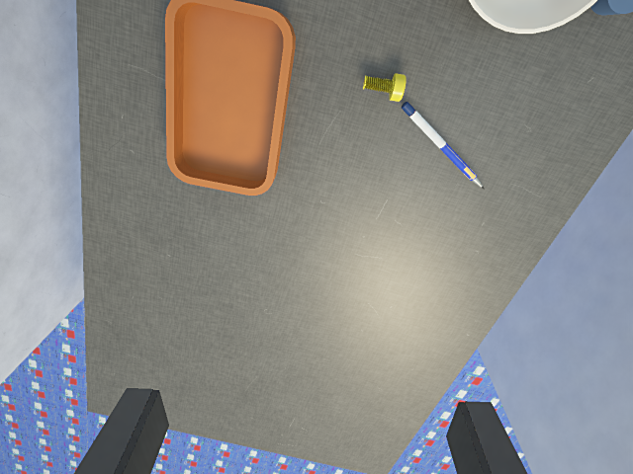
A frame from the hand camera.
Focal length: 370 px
Q1. what is distance of the tray seen at x=226, y=93 to the camera
Answer in cm. Answer in a sentence.
A1. The photo places the tray seen at x=226, y=93 at a depth of 35.3 centimeters.

Q2. Now find how far the pen seen at x=440, y=142 is from the tray seen at x=226, y=93. Answer in cm. Answer in a sentence.
A2. In the real scene, the tray seen at x=226, y=93 and the pen seen at x=440, y=142 are separated by 21.2 centimeters, point to point.

Q3. I wonder if the spot at x=457, y=316 is further away from the camera than the pen seen at x=440, y=142. True or false?
A3. true

Q4. In the actual world, the spot at x=457, y=316 is how far from the bolt seen at x=387, y=86 in cm? Answer in a sentence.
A4. The straight-line distance between the spot at x=457, y=316 and the bolt seen at x=387, y=86 is 30.1 centimeters.

Q5. camera to the bolt seen at x=387, y=86 distance pls
Answer in cm. Answer in a sentence.
A5. Along the camera's viewing axis, the bolt seen at x=387, y=86 is 33.1 centimeters out.

Q6. The spot at x=587, y=205 closer than 40 centimeters to the lens? True or false?
A6. false

